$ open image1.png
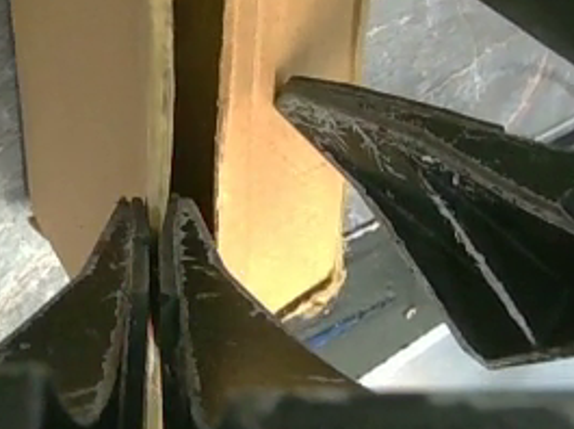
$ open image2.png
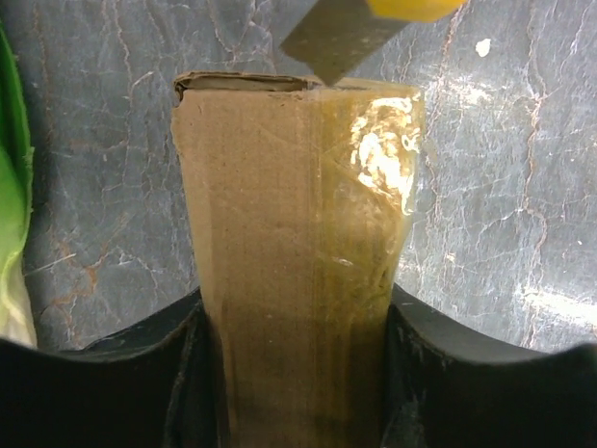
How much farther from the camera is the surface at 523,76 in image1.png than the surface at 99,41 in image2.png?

35.3 cm.

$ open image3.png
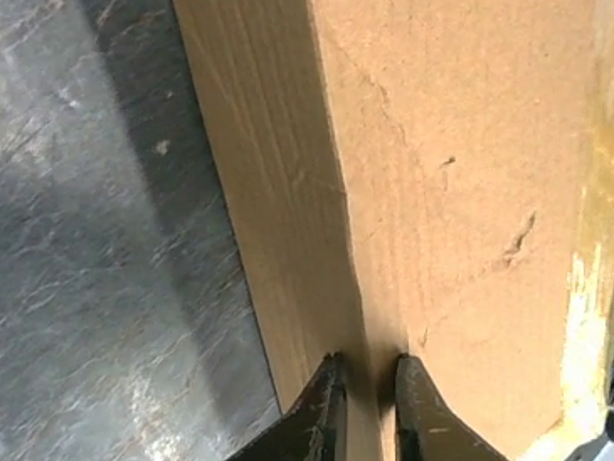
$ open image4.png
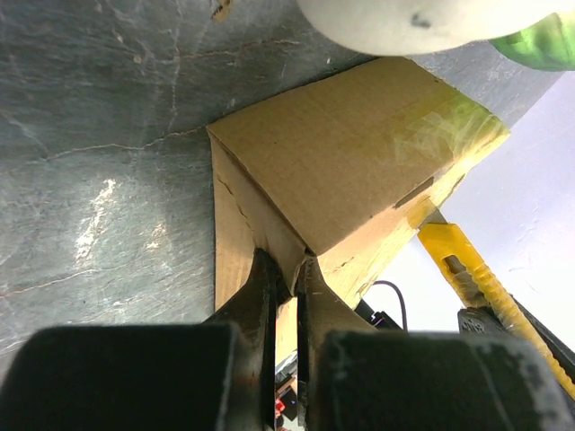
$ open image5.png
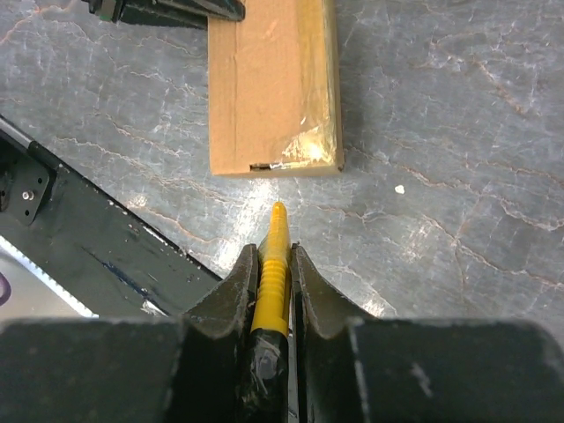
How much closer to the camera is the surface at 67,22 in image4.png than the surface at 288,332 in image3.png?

10.1 cm.

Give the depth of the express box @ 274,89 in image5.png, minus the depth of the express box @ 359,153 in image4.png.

13.0 cm.

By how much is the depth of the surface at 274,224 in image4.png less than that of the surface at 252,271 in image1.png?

13.2 cm.

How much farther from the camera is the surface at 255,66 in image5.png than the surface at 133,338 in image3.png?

9.0 cm.

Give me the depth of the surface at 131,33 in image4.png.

Approx. 7.0 cm.

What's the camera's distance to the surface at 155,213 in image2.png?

Approx. 18.2 cm.

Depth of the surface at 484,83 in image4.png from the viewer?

Approx. 28.1 cm.

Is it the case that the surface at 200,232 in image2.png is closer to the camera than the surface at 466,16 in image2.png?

Yep.

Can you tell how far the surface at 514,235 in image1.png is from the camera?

Approx. 19.1 cm.

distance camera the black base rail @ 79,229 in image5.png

Approx. 35.7 cm.

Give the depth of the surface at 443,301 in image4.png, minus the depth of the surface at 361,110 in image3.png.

65.4 cm.

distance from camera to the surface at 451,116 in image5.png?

Approx. 25.1 cm.

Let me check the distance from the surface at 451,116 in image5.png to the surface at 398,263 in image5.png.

Approx. 11.6 cm.

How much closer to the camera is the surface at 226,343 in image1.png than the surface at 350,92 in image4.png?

3.6 cm.

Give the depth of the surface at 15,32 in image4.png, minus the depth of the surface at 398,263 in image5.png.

-21.2 cm.

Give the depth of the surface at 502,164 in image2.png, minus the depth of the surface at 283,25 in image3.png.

6.4 cm.

